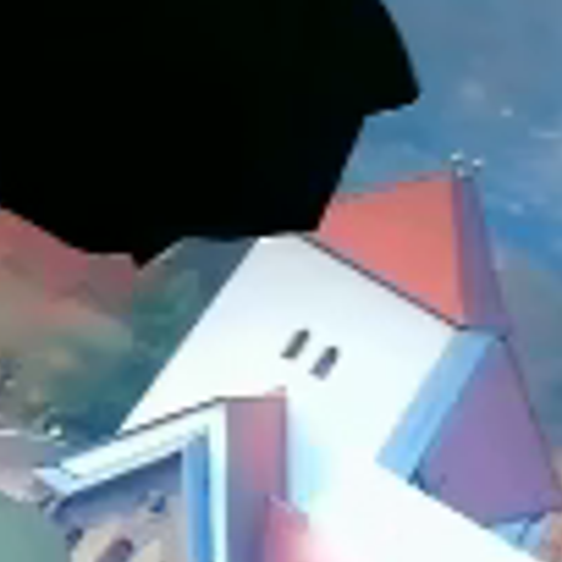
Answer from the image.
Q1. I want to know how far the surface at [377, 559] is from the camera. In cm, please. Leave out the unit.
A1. 49.4

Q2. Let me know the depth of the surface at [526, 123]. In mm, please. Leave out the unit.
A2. 582

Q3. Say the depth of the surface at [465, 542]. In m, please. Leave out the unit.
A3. 0.501

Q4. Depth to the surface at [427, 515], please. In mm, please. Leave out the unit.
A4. 504

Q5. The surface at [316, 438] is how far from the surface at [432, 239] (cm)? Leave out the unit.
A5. 10.8

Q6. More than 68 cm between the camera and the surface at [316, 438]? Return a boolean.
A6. False

